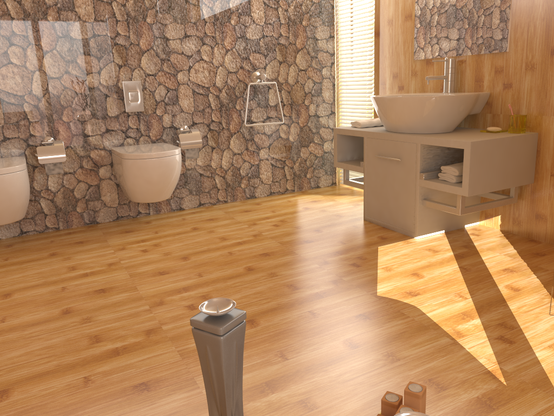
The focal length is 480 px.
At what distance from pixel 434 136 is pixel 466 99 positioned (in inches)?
10.9

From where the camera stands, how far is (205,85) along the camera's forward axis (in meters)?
3.42

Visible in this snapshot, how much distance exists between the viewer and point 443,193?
8.87 ft

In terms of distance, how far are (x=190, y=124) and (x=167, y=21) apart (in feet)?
2.29

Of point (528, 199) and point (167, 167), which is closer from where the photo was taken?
point (528, 199)

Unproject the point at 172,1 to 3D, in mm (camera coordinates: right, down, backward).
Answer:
(-697, -1375, -3197)

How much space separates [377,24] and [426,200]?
1.50 meters

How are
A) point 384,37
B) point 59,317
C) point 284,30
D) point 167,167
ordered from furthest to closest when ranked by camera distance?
point 284,30 → point 384,37 → point 167,167 → point 59,317

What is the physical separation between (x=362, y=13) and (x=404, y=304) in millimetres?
2444

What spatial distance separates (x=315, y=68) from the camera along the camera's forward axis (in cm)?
381

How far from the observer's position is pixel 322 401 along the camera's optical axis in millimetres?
1358

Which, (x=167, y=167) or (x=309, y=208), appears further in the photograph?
(x=309, y=208)

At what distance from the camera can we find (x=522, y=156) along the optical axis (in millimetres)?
2456

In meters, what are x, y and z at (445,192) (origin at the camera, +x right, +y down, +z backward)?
(0.95, -0.09, -2.71)

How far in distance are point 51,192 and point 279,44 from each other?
76.1 inches

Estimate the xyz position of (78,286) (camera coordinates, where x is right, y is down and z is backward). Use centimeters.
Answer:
(-92, 37, -223)

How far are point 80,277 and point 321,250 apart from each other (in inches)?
48.2

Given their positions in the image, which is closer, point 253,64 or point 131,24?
point 131,24

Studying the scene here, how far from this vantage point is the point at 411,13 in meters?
3.12

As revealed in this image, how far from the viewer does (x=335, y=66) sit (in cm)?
389

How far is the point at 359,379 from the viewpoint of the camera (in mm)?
1448

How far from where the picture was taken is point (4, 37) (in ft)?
9.19

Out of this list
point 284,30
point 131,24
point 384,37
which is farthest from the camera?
point 284,30
